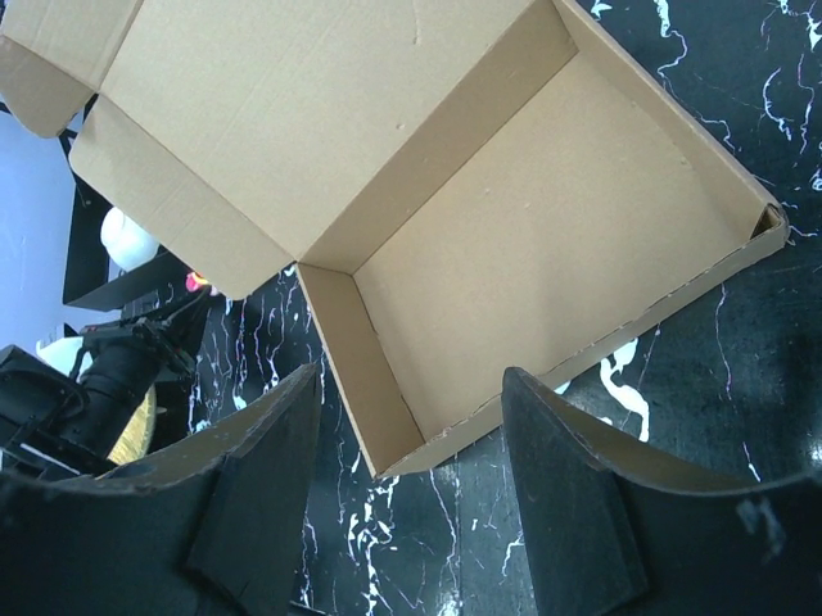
### left or right of the jaws: the box @ x=489, y=195
I'd say right.

### Distance the end effector must still advance to draw level with the box @ x=489, y=195? No need to be exact.
About 22 cm along the axis.

